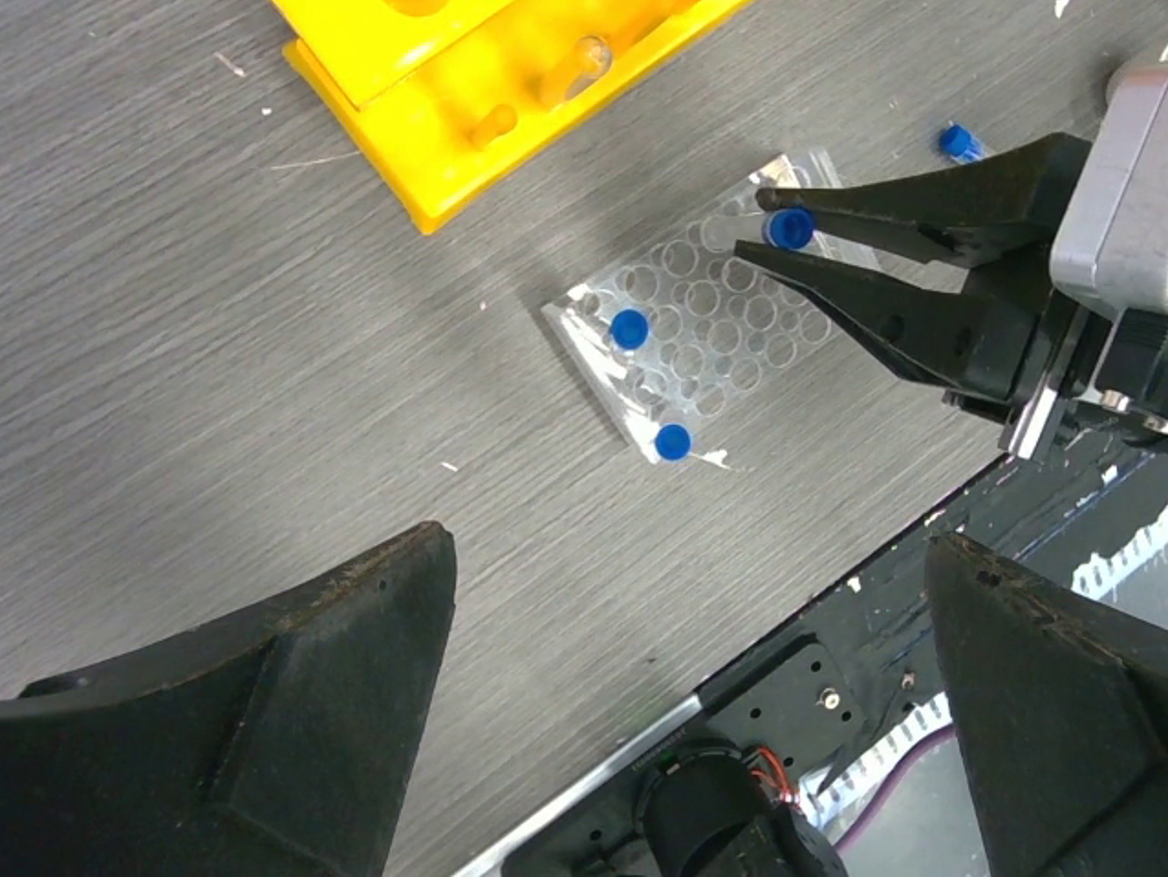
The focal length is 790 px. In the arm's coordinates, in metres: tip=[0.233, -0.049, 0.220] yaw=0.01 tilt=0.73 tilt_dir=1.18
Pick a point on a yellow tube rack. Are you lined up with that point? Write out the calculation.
Yellow tube rack: pixel (456, 81)
Spot straight below the gripper: (536, 386)
Gap right in the image ≈ -0.028 m
Gap up in the image ≈ 0.118 m
Image right, in the arm's axes = (cos(yaw), sin(yaw)) = (cos(0.01), sin(0.01)) = (1.000, 0.010)
Image up, in the arm's axes = (-sin(yaw), cos(yaw)) = (-0.010, 1.000)
Move = gap right × image right + gap up × image up = -0.028 × (1.000, 0.010) + 0.118 × (-0.010, 1.000) = (-0.029, 0.118) m
Target = tip + move = (0.233, -0.049) + (-0.029, 0.118) = (0.204, 0.069) m
Distance to move = √((-0.029)² + 0.118²) = 0.122 m
Lined up (within 0.02 m)? 0.122 ≥ 0.02, so no
